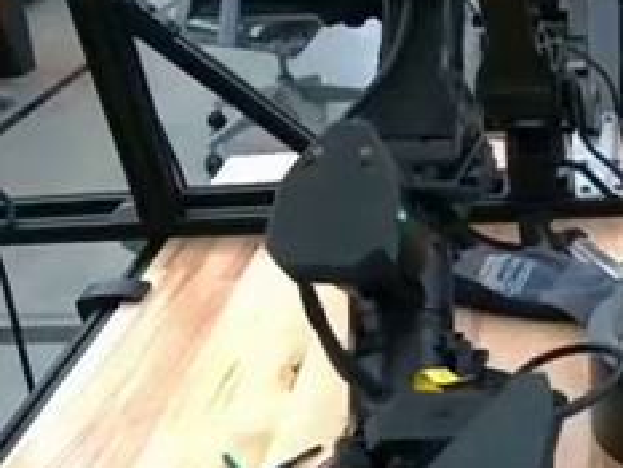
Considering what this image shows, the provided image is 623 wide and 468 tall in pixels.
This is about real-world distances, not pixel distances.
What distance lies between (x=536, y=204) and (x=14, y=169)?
281.5 centimetres

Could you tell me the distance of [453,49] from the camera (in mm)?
476

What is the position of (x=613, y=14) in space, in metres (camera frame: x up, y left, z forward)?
(0.591, -0.803, 2.221)

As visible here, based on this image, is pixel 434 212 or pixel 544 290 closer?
pixel 434 212

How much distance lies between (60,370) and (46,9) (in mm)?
4776

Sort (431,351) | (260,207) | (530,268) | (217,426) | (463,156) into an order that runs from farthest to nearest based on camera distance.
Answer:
(260,207), (530,268), (217,426), (463,156), (431,351)

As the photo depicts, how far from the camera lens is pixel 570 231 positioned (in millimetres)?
736

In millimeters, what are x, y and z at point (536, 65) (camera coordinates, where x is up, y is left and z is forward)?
(138, -182, 687)

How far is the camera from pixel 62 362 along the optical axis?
2.427 ft

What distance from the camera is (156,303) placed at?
790mm

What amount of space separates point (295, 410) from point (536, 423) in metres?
0.546

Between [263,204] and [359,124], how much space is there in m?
0.499

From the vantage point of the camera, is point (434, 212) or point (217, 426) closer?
point (434, 212)

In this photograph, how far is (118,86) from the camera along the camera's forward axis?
81.8 cm

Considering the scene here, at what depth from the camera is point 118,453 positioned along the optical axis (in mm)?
621

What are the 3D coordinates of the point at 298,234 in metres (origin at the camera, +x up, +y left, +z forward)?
(0.000, 0.004, 0.397)

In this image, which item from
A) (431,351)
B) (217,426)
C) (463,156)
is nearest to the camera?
(431,351)

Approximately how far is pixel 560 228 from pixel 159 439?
0.383m

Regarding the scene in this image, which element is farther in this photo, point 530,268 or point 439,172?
point 530,268

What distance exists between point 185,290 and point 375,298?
0.387m

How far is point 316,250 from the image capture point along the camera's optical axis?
1.280ft

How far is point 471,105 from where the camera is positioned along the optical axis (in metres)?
0.490

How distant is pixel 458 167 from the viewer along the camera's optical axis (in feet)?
1.524
